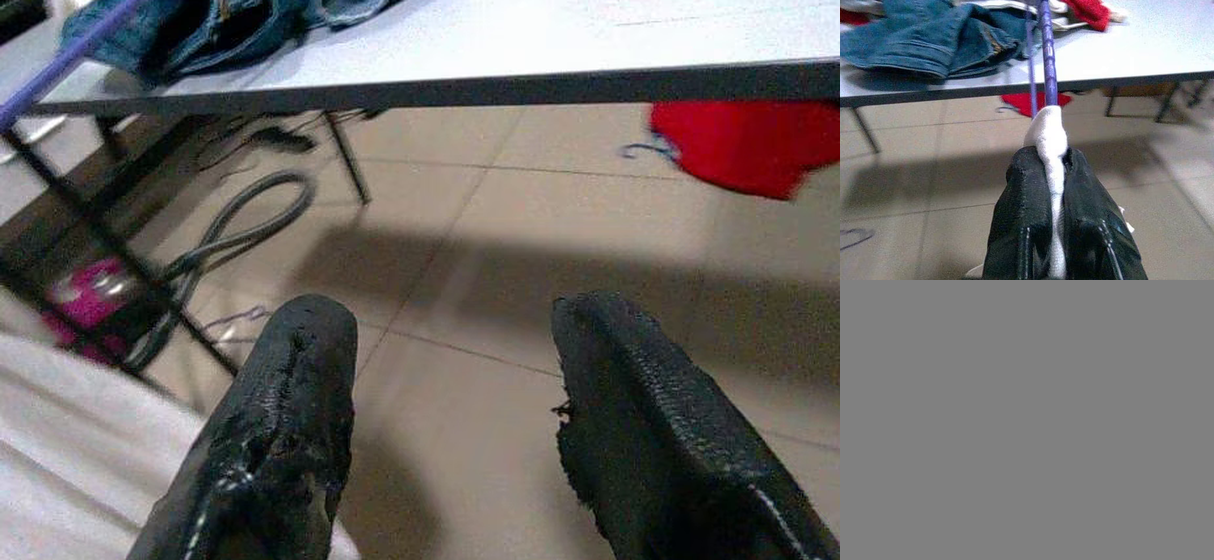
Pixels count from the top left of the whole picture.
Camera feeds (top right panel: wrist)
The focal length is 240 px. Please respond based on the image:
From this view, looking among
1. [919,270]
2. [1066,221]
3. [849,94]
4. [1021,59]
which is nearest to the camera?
[1066,221]

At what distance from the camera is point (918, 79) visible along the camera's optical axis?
33.7 centimetres

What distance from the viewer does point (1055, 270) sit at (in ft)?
0.203

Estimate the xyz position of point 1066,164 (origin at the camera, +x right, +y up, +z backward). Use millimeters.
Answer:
(12, -8, -78)

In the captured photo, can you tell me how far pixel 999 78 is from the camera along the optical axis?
36.2cm

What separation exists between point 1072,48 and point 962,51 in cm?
24.1

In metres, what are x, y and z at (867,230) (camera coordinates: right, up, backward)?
(-0.618, -0.347, -0.899)

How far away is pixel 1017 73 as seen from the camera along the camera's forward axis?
0.373 meters

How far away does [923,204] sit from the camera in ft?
3.240

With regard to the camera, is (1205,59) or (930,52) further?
(1205,59)

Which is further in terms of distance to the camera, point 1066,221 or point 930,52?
point 930,52

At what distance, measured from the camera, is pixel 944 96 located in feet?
1.115

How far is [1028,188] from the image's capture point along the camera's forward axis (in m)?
0.065

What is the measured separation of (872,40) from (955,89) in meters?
0.154

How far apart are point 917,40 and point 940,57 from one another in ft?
0.133

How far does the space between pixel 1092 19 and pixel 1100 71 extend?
0.161 m

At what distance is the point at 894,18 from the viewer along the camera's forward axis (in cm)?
37.5
